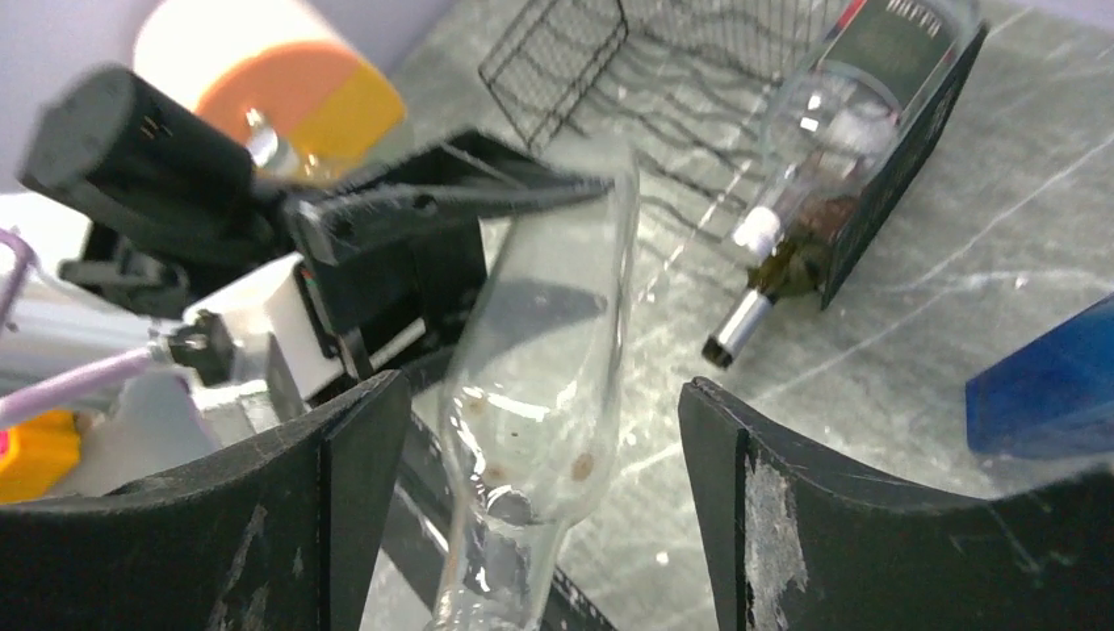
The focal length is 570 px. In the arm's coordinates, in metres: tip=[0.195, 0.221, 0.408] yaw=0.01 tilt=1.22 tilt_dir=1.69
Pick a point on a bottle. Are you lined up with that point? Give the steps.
Bottle: pixel (849, 104)
Where the gripper would land, going straight down: (585, 408)
Offset right in the image ≈ 0.134 m
Offset up in the image ≈ 0.225 m
Image right, in the arm's axes = (cos(yaw), sin(yaw)) = (cos(0.01), sin(0.01)) = (1.000, 0.010)
Image up, in the arm's axes = (-sin(yaw), cos(yaw)) = (-0.010, 1.000)
Move = offset right × image right + offset up × image up = 0.134 × (1.000, 0.010) + 0.225 × (-0.010, 1.000) = (0.132, 0.226) m
Goal = tip + move = (0.195, 0.221) + (0.132, 0.226) = (0.327, 0.447) m
Distance to move = √(0.132² + 0.226²) = 0.262 m
Lined up (within 0.02 m)? 0.262 ≥ 0.02, so no
